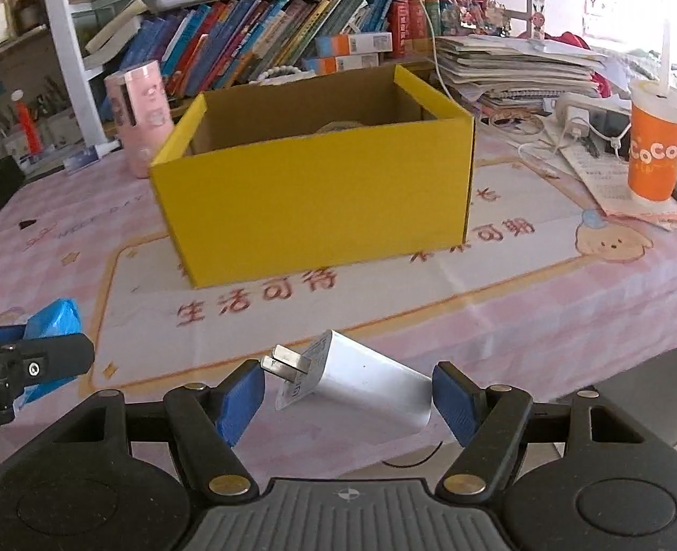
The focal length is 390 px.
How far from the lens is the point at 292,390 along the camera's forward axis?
132 mm

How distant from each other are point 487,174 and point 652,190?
20.5cm

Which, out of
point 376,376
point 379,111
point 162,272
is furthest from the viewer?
point 379,111

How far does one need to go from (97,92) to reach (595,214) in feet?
2.868

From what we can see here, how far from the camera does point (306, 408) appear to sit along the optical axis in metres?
0.127

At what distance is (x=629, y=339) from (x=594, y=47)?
112.2 centimetres

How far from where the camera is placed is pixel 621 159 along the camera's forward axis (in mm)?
434

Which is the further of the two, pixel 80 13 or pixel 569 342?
pixel 80 13

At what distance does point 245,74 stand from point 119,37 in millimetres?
276

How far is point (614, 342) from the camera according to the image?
1.088 feet

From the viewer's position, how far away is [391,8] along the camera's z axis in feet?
2.277

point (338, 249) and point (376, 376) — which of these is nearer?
point (376, 376)

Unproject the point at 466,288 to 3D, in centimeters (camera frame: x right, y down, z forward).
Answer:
(10.0, 1.0, 30.3)

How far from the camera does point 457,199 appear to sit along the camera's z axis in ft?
1.011

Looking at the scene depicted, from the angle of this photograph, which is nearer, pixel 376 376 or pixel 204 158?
pixel 376 376

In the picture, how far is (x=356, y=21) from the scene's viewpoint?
2.296ft

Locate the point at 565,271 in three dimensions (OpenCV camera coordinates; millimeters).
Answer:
(195, -3, 304)

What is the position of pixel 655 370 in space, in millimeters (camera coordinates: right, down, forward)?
(805, 243, 760)

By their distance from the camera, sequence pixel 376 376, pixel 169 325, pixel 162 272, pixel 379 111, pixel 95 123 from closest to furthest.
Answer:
pixel 376 376, pixel 169 325, pixel 162 272, pixel 379 111, pixel 95 123

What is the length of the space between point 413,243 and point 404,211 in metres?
0.035

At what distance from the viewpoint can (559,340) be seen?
0.298 m

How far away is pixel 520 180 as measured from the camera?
1.388 ft

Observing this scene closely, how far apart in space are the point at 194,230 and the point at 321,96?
242mm
